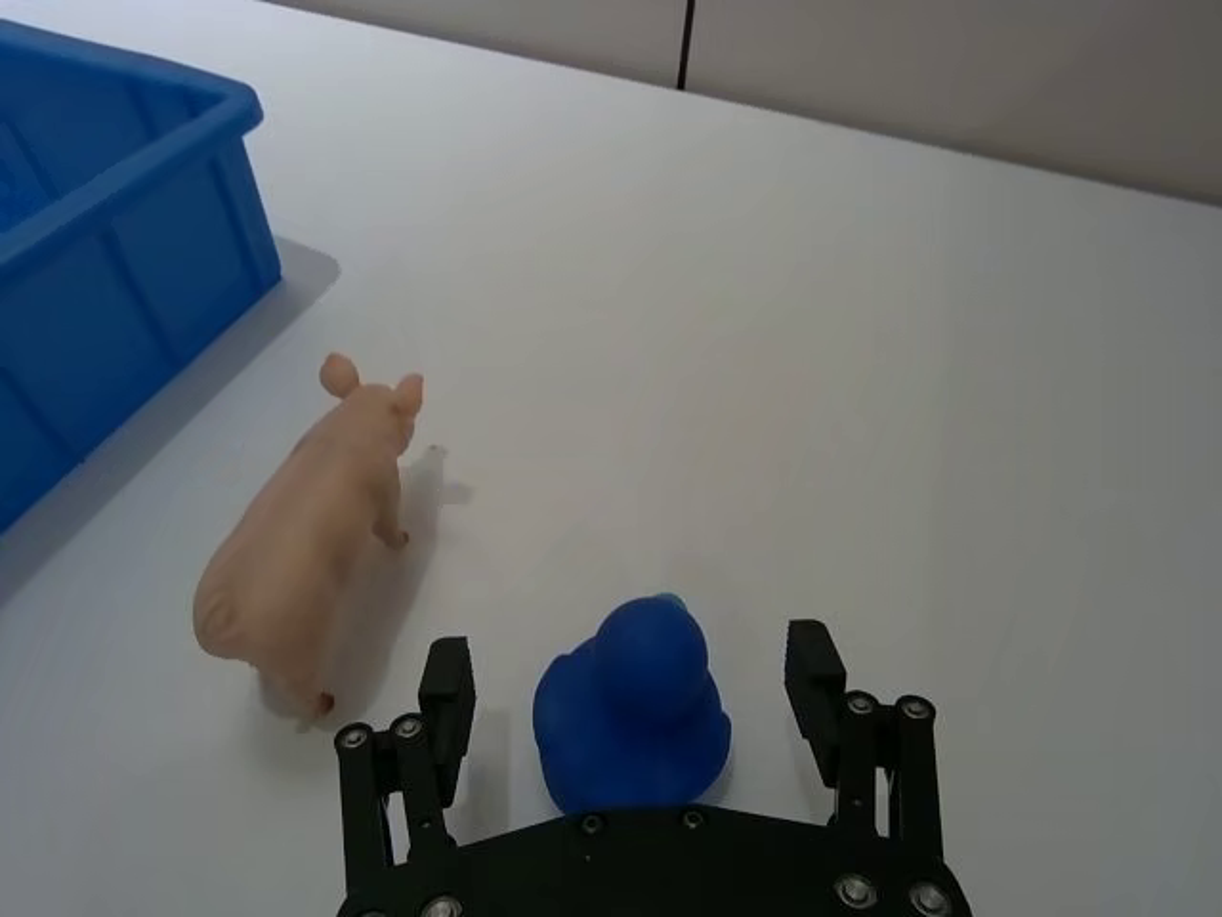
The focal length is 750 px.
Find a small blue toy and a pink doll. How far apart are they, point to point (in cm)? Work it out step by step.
Small blue toy: at (634, 723), depth ≈ 15.5 cm
Pink doll: at (306, 554), depth ≈ 16.5 cm
Offset across the image ≈ 7.9 cm
Depth offset = 16.5 − 15.5 = 1.0 cm
Straight-line distance = √(offset across the image² + depth offset²) = √(7.9² + 1.0²) = 8.0 cm
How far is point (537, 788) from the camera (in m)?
0.181
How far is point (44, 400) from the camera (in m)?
0.214
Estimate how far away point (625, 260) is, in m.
0.321
